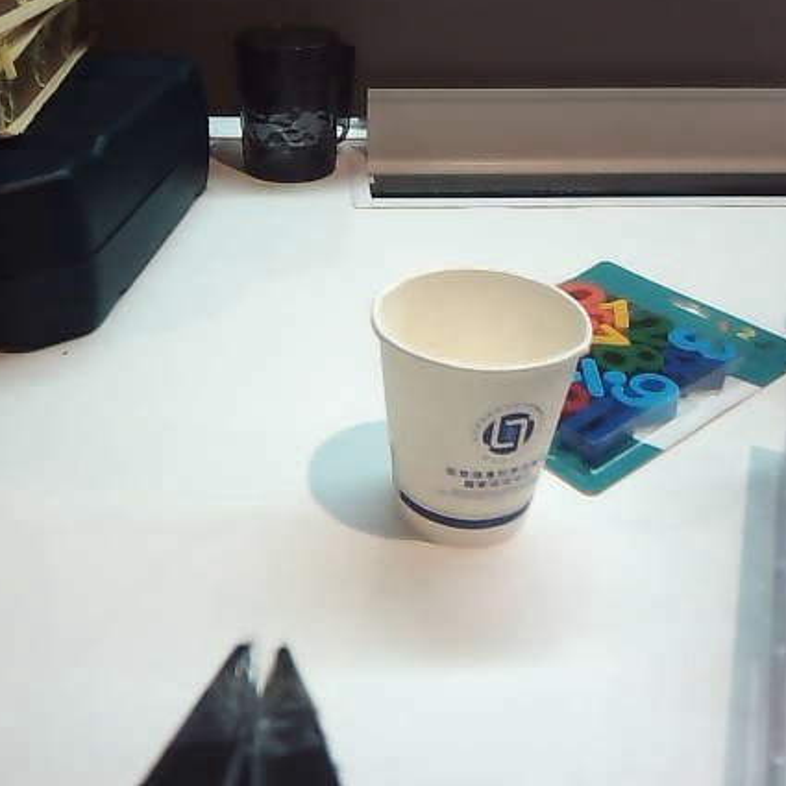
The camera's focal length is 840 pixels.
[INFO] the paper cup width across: 6.2 cm
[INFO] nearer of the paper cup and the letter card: the paper cup
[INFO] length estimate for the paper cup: 9.8 cm
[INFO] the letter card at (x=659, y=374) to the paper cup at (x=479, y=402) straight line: 16.4 cm
